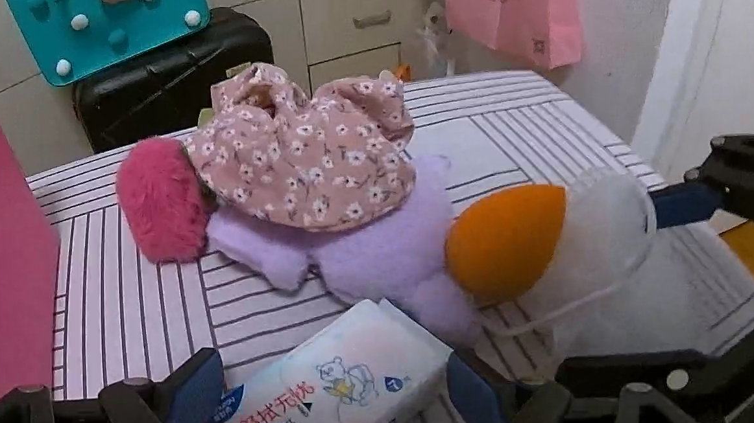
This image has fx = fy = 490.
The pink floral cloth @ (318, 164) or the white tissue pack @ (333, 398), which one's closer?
the white tissue pack

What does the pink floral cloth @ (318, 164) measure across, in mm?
~85 mm

